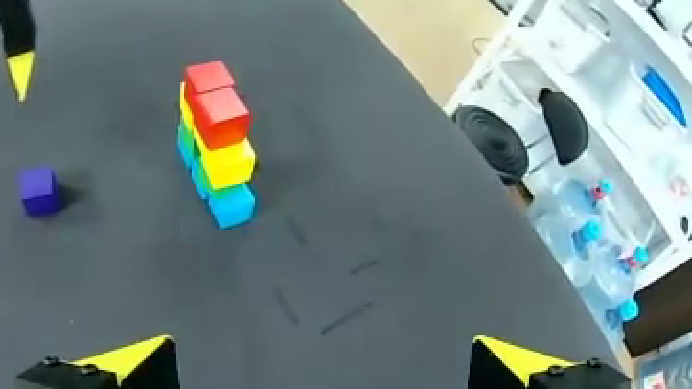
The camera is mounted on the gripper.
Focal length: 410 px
- the red cube located at (221, 117) - width: 36 millimetres
- camera-to-purple cube located at (39, 181) distance: 271 millimetres
- the red cube located at (221, 117) z-depth: 262 millimetres
